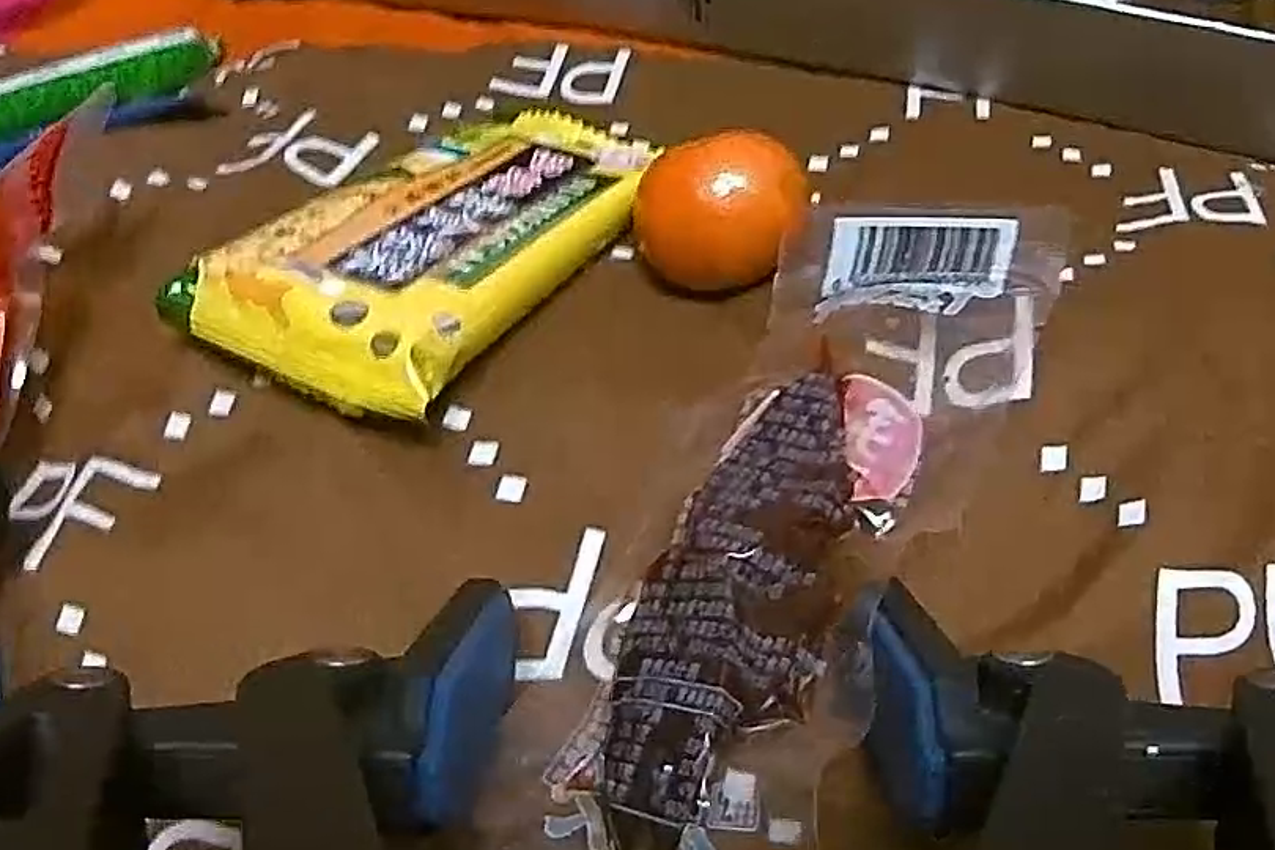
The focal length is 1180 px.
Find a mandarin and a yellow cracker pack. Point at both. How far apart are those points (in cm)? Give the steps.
Mandarin: at (720, 210), depth ≈ 21.2 cm
Yellow cracker pack: at (417, 247), depth ≈ 20.3 cm
Gap across the image ≈ 5.4 cm
Depth gap = 21.2 - 20.3 = 0.9 cm
Distance = √(gap across the image² + depth gap²) = √(5.4² + 0.9²) = 5.5 cm
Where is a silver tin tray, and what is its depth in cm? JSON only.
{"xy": [669, 13], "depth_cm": 29.2}
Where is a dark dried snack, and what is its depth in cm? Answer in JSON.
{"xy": [762, 546], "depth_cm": 14.1}
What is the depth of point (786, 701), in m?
0.130
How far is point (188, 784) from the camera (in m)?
0.083
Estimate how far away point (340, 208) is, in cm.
21.2
